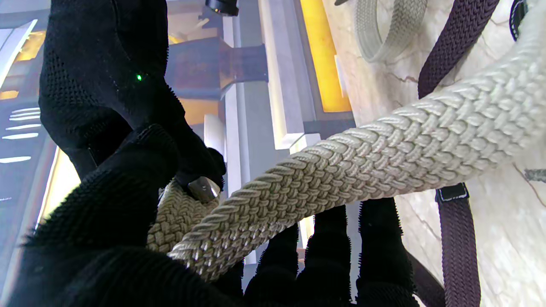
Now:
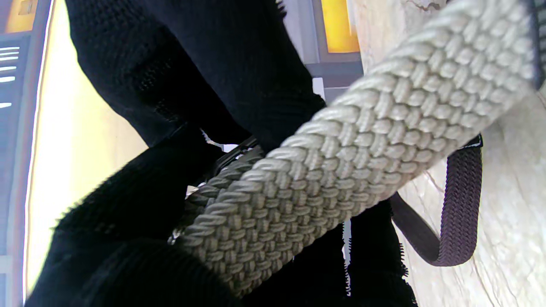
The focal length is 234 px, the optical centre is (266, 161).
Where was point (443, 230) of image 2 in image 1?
[446, 279]
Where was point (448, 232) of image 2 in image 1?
[451, 282]
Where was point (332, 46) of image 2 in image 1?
[327, 107]
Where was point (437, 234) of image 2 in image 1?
[442, 285]
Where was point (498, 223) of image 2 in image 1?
[496, 271]
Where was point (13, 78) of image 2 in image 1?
[36, 134]
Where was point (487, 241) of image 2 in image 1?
[490, 291]
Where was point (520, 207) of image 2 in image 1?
[512, 255]
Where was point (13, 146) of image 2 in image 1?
[25, 197]
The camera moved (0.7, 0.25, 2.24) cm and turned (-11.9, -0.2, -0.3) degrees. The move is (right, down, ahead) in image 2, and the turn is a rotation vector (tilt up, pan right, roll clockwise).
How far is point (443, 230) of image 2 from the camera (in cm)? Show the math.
Match in image 1: (446, 279)
Lens distortion: small
Without the rotation = (446, 279) rotated by (11.9, 0.2, 0.3) degrees = (433, 224)
Disparity in x = 433 − 443 = -10 px
Pixels from centre = 433 − 266 = 167 px
Depth = (focal length × move right − pixels from centre × move ahead) / disparity = (234 × 0.7 − 167 × 2.24) / (-10) = (163.8 − 374.08) / (-10) = -210.28 / (-10) = 21.0 cm
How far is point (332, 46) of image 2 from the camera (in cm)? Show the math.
Match in image 1: (327, 107)
Lens distortion: small
Without the rotation = (327, 107) rotated by (11.9, 0.2, 0.3) degrees = (333, 53)
Disparity in y = 53 − 46 = 7 px, too small to triangulate
Depth ≈ 46.9 cm
